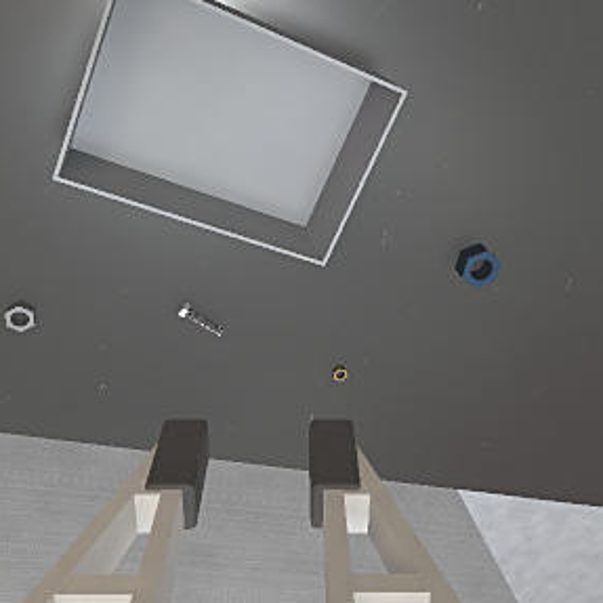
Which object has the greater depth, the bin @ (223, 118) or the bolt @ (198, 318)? the bolt
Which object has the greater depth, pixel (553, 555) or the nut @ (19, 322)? pixel (553, 555)
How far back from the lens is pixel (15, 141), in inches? 14.7 in
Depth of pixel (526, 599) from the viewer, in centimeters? 229.4 cm
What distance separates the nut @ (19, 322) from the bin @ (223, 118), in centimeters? 18.2 cm
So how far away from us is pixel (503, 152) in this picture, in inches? 17.0 in
